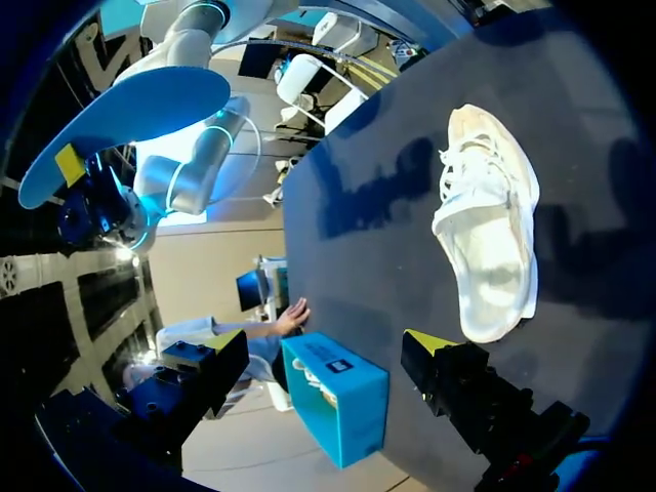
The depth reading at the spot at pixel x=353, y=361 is 0.50 m.
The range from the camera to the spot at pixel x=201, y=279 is 1.98 m.
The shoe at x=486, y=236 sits 0.21 m from the camera.
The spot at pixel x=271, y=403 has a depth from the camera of 2.02 m.
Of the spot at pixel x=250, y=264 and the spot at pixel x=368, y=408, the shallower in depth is the spot at pixel x=368, y=408.
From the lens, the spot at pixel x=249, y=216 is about 2.16 m away.
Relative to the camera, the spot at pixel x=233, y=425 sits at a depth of 1.57 m.
